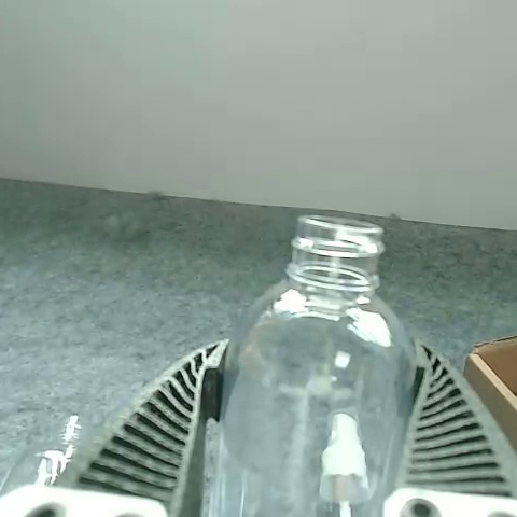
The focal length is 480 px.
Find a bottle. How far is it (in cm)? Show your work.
Position in the image: (323, 366)
Edges: (227, 364), (414, 372)
Size in pixels = √((414 − 227)² + (372 − 364)²) = 187 px
Real size ≈ 5.2 cm
Depth = focal length × real size / size in pixels = 480 × 5.2 / 187 = 13.3 cm
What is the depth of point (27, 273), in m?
0.391
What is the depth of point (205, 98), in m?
0.457
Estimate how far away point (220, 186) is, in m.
0.500
